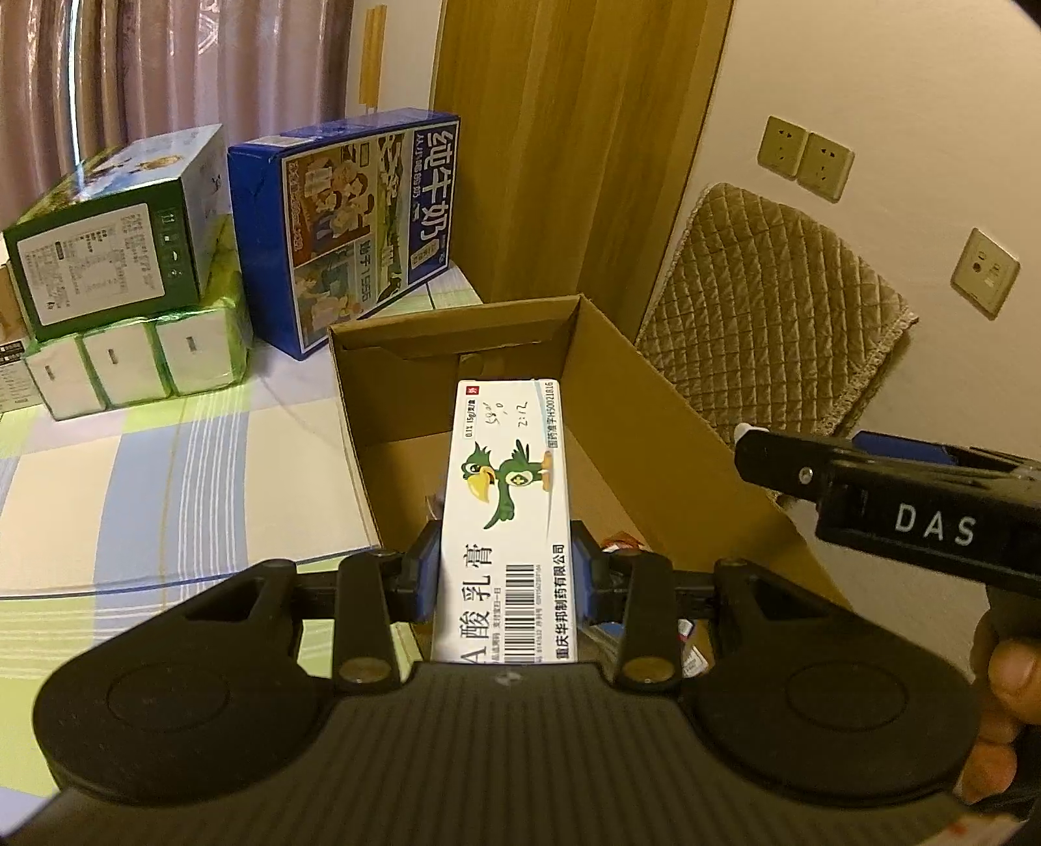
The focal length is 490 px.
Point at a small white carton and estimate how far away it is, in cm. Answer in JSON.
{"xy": [504, 589], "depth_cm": 12.6}
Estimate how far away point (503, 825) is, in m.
0.036
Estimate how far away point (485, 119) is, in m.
0.583
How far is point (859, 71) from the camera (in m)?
0.424
